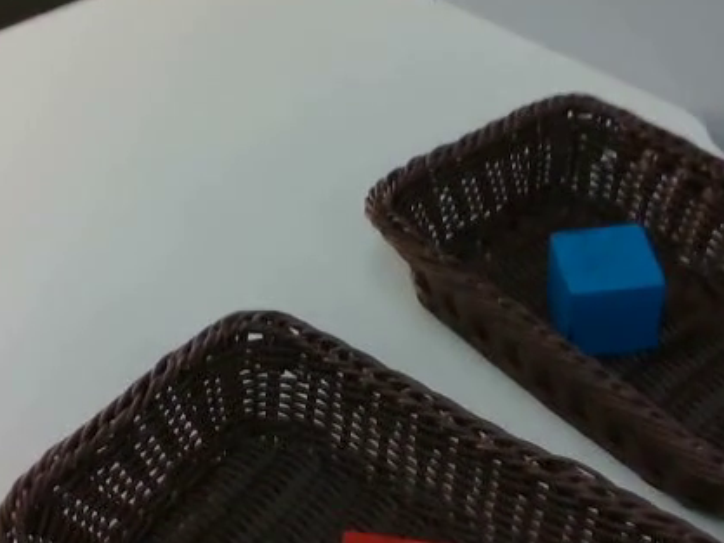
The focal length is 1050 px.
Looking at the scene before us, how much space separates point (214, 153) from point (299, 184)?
0.247 ft

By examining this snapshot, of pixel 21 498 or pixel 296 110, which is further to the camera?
pixel 296 110

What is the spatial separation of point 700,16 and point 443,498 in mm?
433

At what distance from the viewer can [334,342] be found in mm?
536

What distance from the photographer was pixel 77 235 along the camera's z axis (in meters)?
0.70

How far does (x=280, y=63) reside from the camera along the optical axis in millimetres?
872

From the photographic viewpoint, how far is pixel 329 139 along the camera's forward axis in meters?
0.79

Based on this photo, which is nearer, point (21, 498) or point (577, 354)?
point (21, 498)

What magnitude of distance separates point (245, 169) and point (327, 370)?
267 millimetres

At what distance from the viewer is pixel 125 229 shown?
707 millimetres

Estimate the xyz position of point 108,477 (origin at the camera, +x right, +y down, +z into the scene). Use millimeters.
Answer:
(-121, 99, 495)

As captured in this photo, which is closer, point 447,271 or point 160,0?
point 447,271

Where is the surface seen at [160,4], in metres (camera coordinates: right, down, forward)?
(-0.179, -0.237, 0.953)

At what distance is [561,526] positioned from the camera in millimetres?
472

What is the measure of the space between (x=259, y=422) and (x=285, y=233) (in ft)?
0.60

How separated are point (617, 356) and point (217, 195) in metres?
0.30

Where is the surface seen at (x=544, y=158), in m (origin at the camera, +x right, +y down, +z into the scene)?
(0.116, -0.071, 0.691)

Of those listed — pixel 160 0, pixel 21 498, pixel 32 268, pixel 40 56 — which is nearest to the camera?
pixel 21 498

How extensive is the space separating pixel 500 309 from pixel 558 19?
391 millimetres

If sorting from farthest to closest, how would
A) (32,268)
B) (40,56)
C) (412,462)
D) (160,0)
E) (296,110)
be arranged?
(160,0) → (40,56) → (296,110) → (32,268) → (412,462)

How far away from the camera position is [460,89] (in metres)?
0.84

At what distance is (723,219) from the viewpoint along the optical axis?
2.072ft

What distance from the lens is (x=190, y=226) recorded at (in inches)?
27.95
